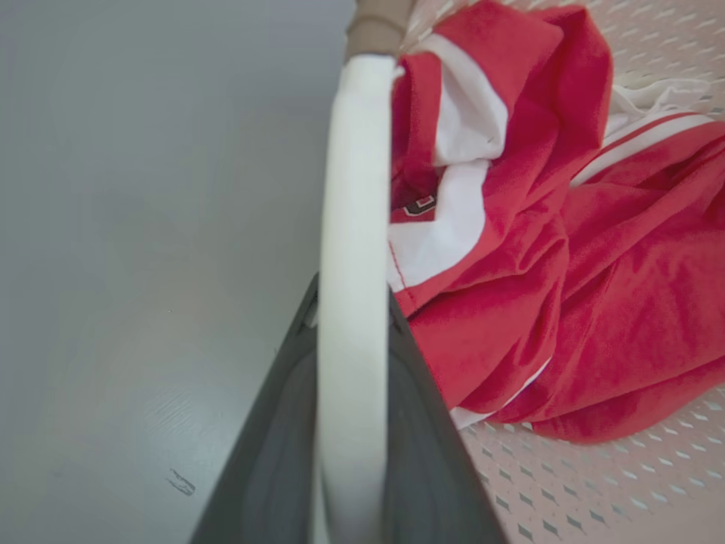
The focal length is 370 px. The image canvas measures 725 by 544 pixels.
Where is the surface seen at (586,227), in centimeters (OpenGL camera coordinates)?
(12.6, 2.6, -21.3)

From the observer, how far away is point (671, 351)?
211 millimetres

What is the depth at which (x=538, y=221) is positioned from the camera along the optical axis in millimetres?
157

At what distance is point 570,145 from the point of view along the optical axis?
0.146 meters

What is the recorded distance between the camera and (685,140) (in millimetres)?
200

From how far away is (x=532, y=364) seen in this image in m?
0.174

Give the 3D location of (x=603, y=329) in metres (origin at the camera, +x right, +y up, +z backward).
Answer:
(0.136, -0.032, -0.216)

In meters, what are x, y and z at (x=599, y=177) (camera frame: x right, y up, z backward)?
(0.137, 0.055, -0.219)

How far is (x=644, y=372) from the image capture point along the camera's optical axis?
0.213m

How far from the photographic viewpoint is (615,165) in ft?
0.710

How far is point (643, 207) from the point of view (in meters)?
0.213

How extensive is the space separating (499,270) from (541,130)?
0.056 metres

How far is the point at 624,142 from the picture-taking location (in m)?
0.208
